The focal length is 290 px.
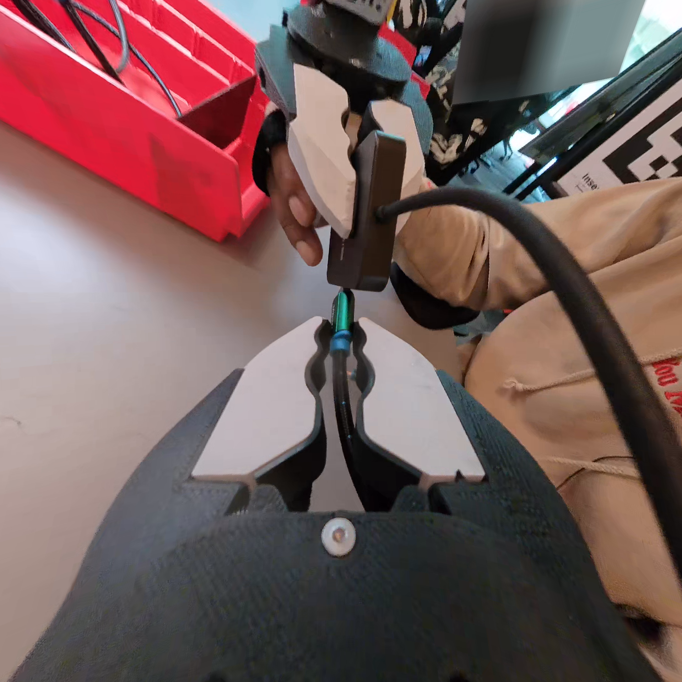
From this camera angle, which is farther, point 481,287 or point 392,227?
point 481,287

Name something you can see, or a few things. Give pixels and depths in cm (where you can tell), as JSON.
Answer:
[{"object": "red bin", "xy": [122, 122], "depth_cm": 21.7}, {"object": "hdmi cable", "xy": [345, 413]}]

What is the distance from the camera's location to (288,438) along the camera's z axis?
0.071 m

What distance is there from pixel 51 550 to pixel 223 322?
0.592ft

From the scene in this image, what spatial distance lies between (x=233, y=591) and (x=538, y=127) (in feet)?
12.266

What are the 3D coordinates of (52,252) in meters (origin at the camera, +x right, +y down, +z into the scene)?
(-0.226, -0.069, 0.224)

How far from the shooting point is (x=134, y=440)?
198mm

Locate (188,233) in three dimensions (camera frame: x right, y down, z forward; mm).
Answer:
(-156, -110, 293)

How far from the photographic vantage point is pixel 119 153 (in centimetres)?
24.1

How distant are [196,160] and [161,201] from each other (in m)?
0.076

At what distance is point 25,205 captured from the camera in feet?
0.754

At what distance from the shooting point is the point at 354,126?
17.3 cm

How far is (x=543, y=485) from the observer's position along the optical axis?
0.204 feet

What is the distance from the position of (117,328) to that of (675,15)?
6508 millimetres

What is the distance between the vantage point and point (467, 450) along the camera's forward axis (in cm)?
6.9

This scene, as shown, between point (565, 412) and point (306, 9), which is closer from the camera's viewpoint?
point (306, 9)

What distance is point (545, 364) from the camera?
337 mm

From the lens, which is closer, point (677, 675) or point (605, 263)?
point (677, 675)
